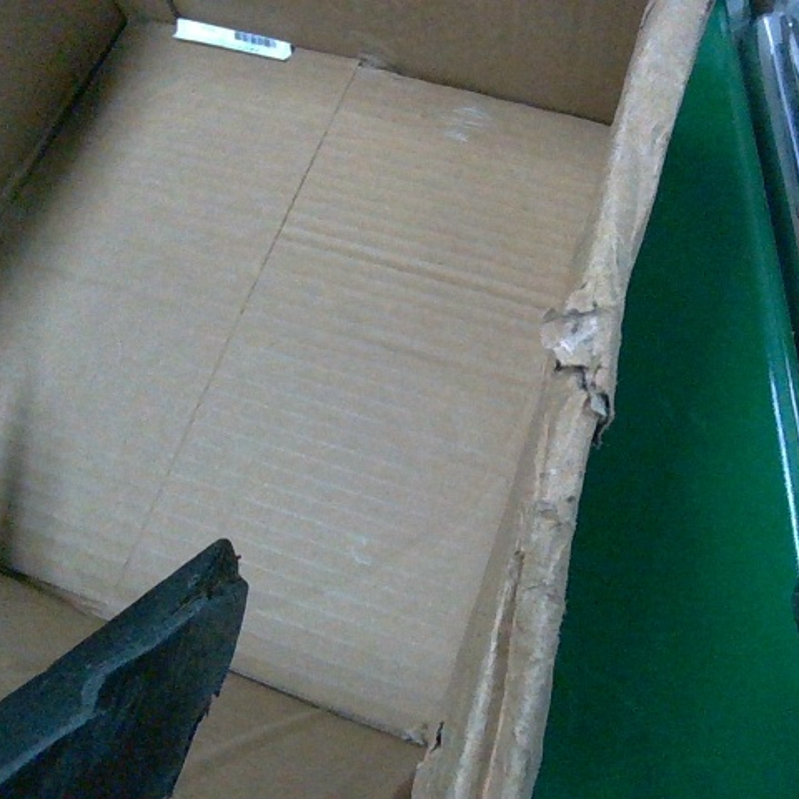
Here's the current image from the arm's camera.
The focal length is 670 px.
[request] Quick one: fingertip distance to the small white label at (232, 42)?
[reply] ~36.8 centimetres
